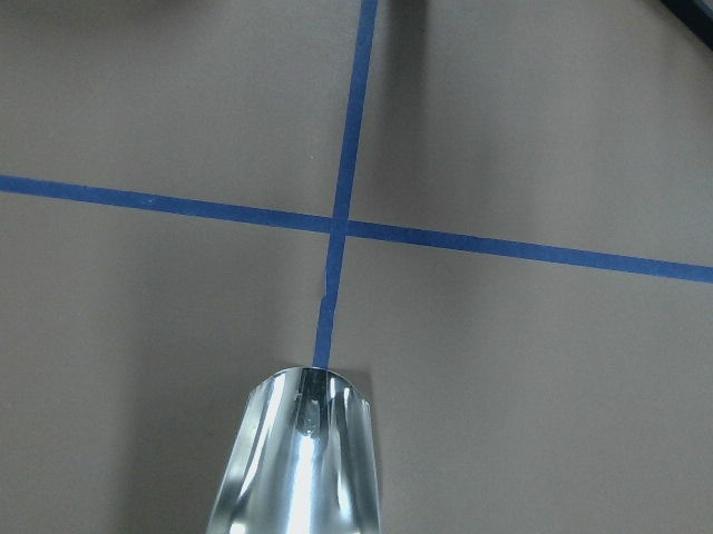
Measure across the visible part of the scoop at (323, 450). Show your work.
Actual size ~ 8.4 cm
Endpoints: (233, 450), (373, 450)
Size in pixels = 373 - 233 = 140 px
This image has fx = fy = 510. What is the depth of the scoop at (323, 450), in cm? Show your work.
Distance from the camera = focal length * actual size / size in pixels = 510 * 8.4 / 140 = 30.6 cm
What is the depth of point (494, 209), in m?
0.33
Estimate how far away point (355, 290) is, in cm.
32.6
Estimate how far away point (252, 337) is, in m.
0.32
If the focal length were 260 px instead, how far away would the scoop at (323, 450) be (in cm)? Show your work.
Distance from the camera = focal length * actual size / size in pixels = 260 * 8.4 / 140 = 15.6 cm
